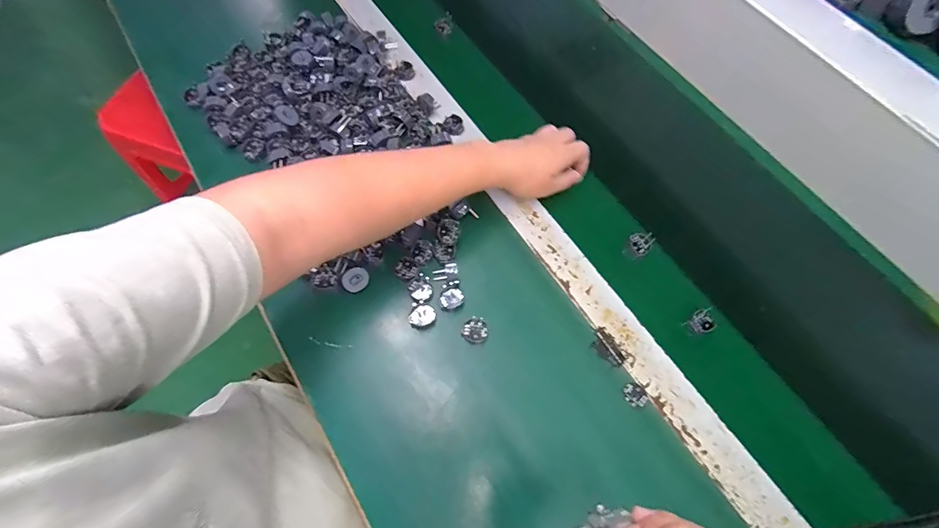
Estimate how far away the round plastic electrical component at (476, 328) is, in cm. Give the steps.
Edge pixels: (474, 316), (474, 344)
Real span ~ 3.1 cm
Span in pixels = 344 - 316 = 28 px
Focal length ~ 410 px
Depth = focal length * real span / span in pixels = 410 * 3.1 / 28 = 45.4 cm
